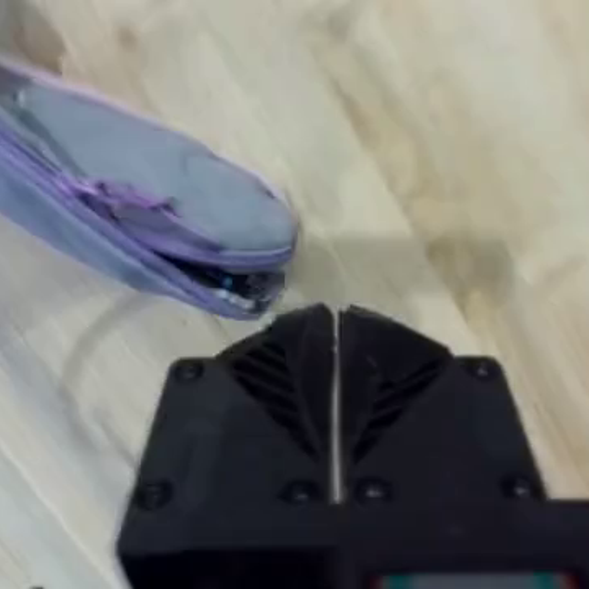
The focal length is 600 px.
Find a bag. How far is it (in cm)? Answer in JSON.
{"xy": [118, 188], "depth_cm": 26.3}
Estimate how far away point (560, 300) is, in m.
0.388
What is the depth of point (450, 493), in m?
0.129
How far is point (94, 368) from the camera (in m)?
0.361
